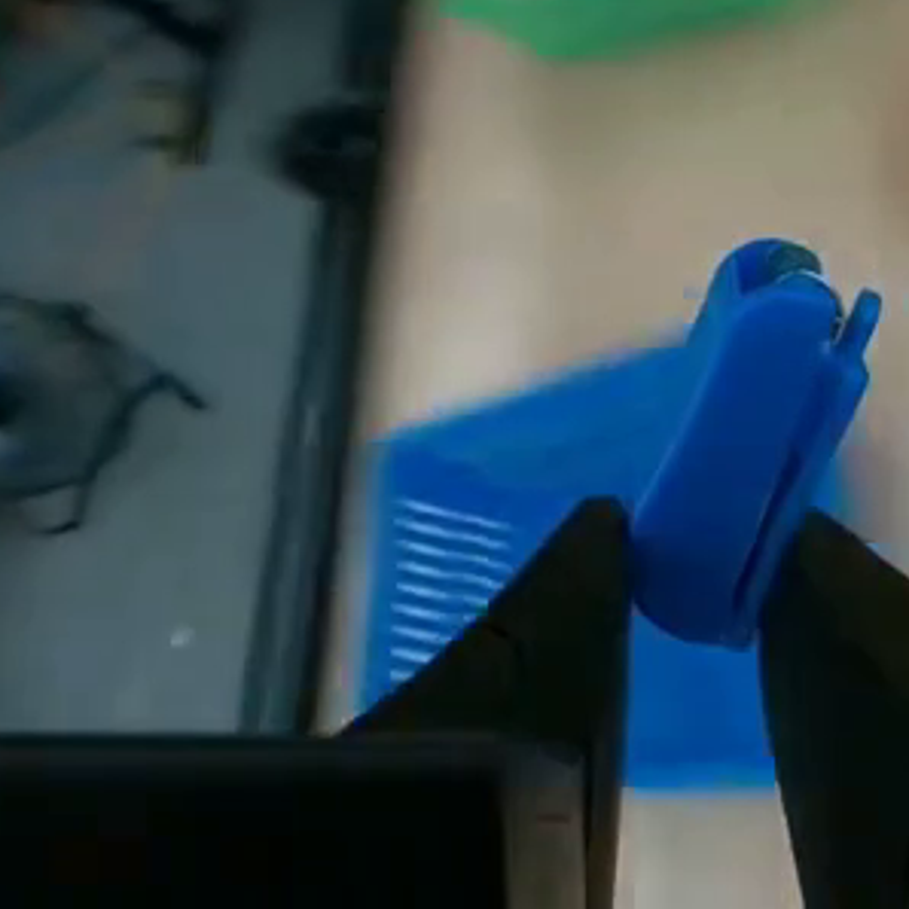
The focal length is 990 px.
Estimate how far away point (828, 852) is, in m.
0.076
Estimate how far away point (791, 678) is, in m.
0.085
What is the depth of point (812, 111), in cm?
34.3
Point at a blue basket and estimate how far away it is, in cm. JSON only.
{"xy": [486, 471], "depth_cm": 33.8}
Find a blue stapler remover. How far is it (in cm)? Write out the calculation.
Location: (779, 373)
Endpoints: (683, 417), (818, 475)
Apparent size = sqrt((818 - 683)^2 + (475 - 417)^2) = 147 px
True size ≈ 1.4 cm
Depth = focal length * true size / apparent size = 990 * 1.4 / 147 = 9.4 cm
